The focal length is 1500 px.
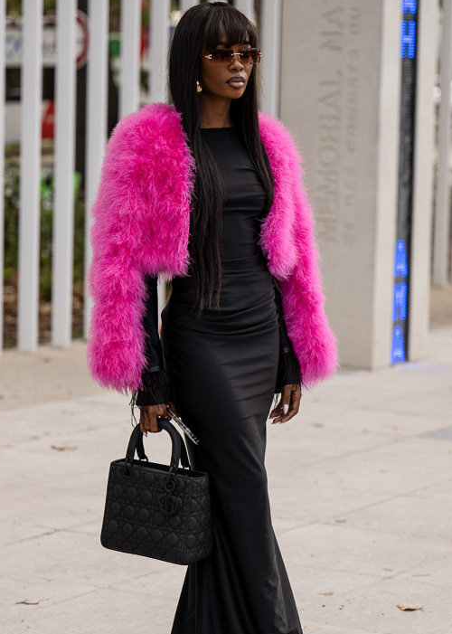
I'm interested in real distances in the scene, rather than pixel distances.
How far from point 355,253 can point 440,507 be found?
4.56 meters

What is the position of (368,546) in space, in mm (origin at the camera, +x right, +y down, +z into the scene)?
(609, 982, 6404)

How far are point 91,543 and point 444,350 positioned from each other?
6734 mm

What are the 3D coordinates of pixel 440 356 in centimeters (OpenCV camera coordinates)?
(176, 33, 1228)

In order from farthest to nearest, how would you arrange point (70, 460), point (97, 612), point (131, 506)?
point (70, 460), point (97, 612), point (131, 506)

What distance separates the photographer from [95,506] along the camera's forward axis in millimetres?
7062

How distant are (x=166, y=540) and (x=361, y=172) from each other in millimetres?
7552

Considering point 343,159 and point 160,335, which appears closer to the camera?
point 160,335

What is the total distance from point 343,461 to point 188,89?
4.22m

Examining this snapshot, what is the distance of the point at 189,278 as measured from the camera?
426 centimetres

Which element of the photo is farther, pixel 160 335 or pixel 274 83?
pixel 274 83

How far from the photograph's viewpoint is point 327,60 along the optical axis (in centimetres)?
1146

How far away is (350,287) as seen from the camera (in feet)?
37.7

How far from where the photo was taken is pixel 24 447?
8.52m

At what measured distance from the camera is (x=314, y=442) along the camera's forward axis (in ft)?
28.5

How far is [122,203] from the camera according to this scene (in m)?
4.25

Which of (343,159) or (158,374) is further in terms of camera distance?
(343,159)

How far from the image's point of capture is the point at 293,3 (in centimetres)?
1155

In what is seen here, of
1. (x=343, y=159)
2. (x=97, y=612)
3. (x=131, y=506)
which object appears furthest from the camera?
(x=343, y=159)

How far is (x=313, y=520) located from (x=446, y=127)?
1115cm

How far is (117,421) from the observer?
936cm

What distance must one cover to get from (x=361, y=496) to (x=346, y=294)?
4314 mm

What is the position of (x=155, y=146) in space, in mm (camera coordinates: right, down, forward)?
(-197, -481, 4240)
